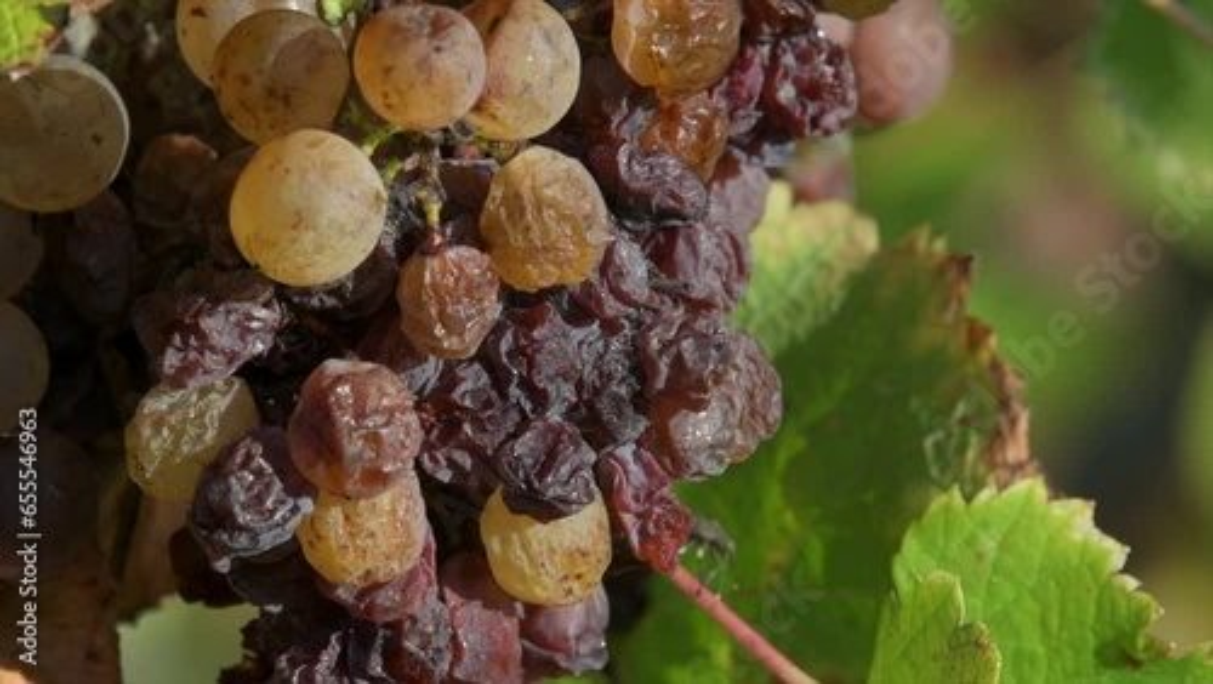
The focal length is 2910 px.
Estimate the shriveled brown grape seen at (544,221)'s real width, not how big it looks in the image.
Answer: about 12 mm
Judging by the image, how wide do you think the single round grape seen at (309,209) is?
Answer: about 15 mm
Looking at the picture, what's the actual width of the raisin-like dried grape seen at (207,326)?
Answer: about 10 mm
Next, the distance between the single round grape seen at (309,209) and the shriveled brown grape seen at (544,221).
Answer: about 23 mm
